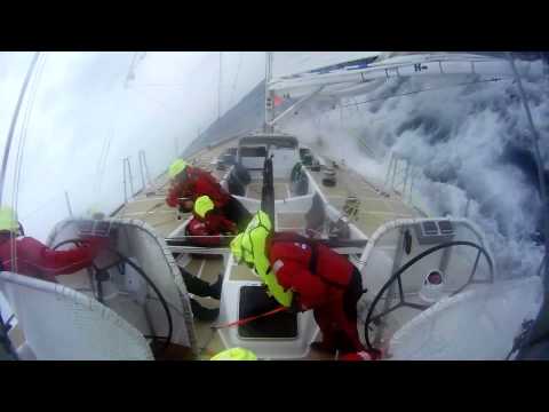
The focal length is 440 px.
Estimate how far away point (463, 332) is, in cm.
262.1
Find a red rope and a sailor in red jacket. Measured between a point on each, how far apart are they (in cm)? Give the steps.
Red rope: pixel (251, 318), depth: about 339.0 cm
Sailor in red jacket: pixel (305, 280), depth: about 293.2 cm
Difference in the image plane: about 53.2 cm
Depth difference = 339.0 - 293.2 = 45.8 cm
Distance = sqrt(difference in the image plane^2 + depth difference^2) = sqrt(53.2^2 + 45.8^2) = 70.2 cm
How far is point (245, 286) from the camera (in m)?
3.555
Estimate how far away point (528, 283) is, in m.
2.634
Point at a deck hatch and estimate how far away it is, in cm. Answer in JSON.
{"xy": [268, 323], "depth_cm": 341.1}
